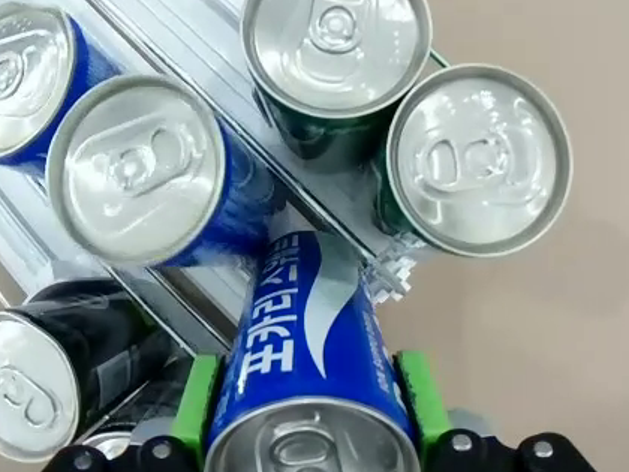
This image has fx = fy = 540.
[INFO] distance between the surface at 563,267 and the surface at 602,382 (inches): 3.0
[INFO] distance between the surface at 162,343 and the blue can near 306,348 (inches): 5.6
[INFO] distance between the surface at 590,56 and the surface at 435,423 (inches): 10.2
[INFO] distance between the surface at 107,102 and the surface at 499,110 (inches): 4.1
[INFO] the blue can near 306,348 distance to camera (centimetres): 12.3
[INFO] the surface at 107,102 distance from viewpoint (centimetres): 12.7
